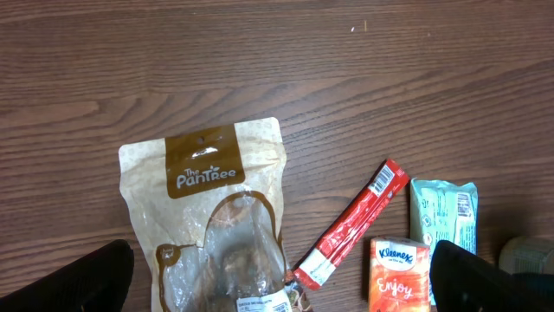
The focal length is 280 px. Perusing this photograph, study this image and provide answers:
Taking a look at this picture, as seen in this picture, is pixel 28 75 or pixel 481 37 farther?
pixel 481 37

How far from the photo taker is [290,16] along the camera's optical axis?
0.308m

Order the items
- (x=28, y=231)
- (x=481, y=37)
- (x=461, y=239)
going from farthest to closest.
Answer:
1. (x=481, y=37)
2. (x=461, y=239)
3. (x=28, y=231)

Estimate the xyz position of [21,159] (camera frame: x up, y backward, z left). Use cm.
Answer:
(-0.3, -25.7, 23.8)

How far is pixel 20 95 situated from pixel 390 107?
1.227ft

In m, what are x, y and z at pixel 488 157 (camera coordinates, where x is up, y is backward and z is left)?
(-0.001, -0.332, -0.251)

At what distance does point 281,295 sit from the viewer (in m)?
0.256

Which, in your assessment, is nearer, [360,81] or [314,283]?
[314,283]

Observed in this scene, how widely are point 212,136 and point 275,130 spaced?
2.52 inches

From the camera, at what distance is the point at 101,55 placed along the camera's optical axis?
0.903 ft

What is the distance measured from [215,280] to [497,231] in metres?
0.323

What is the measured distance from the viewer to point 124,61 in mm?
278

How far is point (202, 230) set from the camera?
25.4cm

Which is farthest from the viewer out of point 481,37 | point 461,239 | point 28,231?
point 481,37

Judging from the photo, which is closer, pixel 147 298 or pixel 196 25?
pixel 147 298

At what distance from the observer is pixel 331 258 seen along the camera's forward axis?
0.284 m

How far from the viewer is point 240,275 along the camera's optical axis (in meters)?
0.256

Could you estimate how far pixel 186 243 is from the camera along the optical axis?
0.838 feet

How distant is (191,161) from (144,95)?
84mm

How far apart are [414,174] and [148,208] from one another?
27.9cm

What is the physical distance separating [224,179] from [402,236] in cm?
20.4

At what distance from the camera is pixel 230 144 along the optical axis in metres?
0.275

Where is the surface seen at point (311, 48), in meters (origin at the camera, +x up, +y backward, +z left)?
(0.120, -0.309, -0.036)
